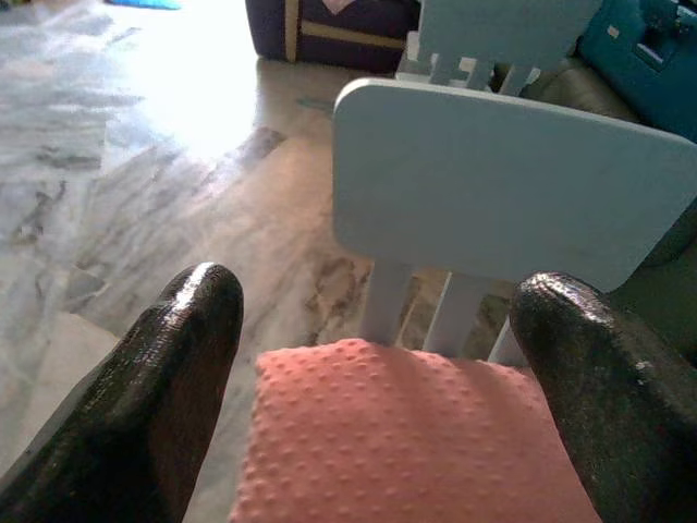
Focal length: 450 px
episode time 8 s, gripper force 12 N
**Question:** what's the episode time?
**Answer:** 8 s

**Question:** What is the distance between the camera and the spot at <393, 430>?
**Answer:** roughly 45.6 cm

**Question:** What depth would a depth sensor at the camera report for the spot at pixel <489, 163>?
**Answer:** roughly 43.7 cm

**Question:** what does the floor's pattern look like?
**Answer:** It has a marbled pattern with grey and brown patches.

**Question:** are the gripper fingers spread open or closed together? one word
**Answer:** Open

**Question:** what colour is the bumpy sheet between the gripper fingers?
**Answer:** Pink

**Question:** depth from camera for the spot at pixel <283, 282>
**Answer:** roughly 107.3 cm

